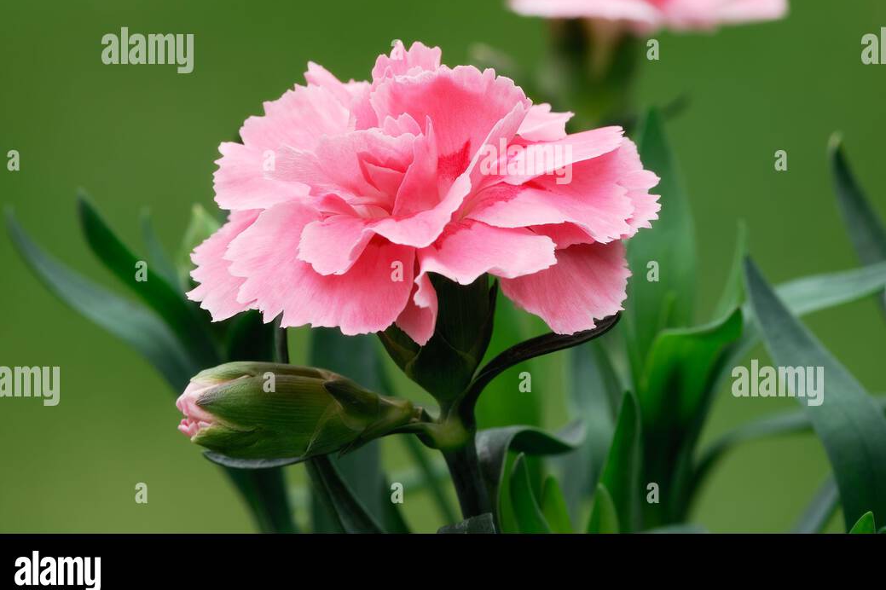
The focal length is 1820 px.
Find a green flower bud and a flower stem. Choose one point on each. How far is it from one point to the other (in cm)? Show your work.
Green flower bud: at (285, 411), depth ≈ 19.4 cm
Flower stem: at (467, 478), depth ≈ 20.7 cm
Difference in the image plane ≈ 2.1 cm
Depth difference = 20.7 − 19.4 = 1.3 cm
Distance = √(difference in the image plane² + depth difference²) = √(2.1² + 1.3²) = 2.5 cm
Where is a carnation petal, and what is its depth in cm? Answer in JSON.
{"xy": [312, 288], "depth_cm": 18.6}
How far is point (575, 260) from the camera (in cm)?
19.3
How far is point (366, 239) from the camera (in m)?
0.19
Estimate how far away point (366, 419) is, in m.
0.20
